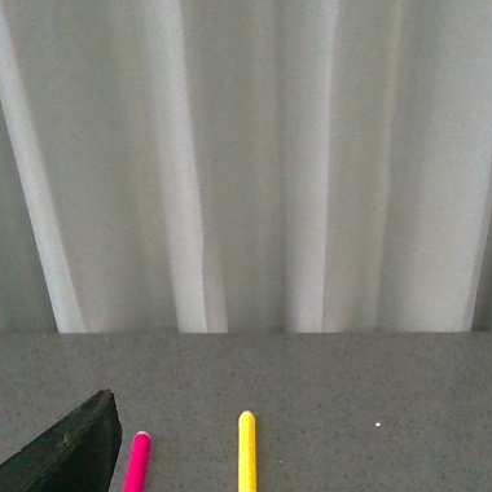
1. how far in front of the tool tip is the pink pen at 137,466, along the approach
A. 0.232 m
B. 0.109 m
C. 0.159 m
A
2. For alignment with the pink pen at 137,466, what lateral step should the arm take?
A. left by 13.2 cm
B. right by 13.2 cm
A
